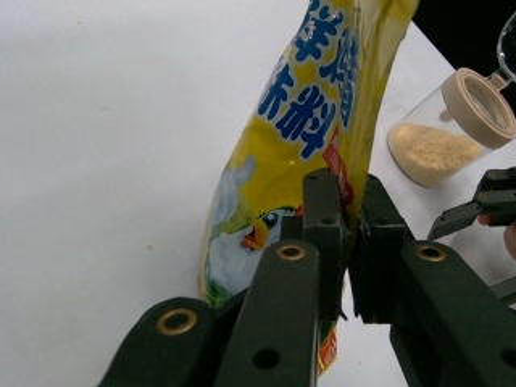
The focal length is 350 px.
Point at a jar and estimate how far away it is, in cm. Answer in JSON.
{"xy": [460, 124], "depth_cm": 29.9}
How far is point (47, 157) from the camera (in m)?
0.189
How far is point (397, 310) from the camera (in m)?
0.081
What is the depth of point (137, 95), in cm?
23.7
